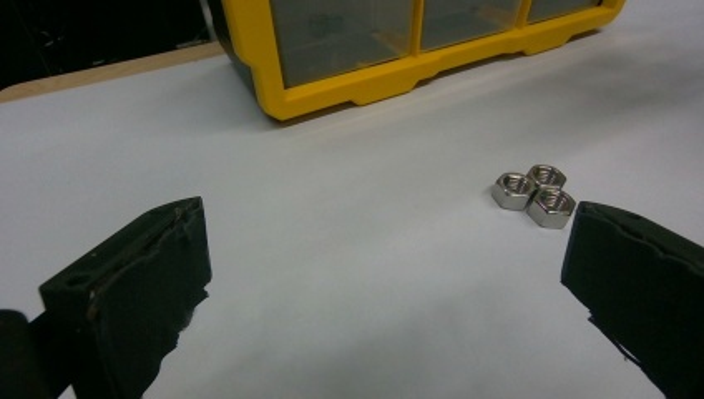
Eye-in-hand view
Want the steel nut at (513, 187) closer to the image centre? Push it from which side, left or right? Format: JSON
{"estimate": "right"}
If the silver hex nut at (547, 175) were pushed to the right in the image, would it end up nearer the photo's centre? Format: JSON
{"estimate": "no"}
